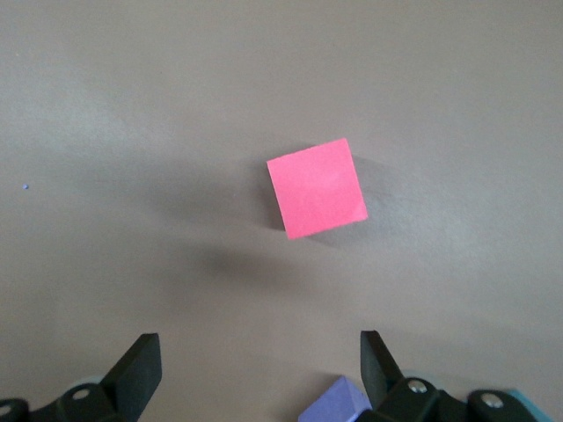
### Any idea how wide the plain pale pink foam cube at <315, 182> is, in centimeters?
5.9 cm

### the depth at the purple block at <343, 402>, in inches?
10.7 in

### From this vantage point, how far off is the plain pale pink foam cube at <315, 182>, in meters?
0.244 m

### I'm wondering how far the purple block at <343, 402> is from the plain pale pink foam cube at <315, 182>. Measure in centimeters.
17.8 cm

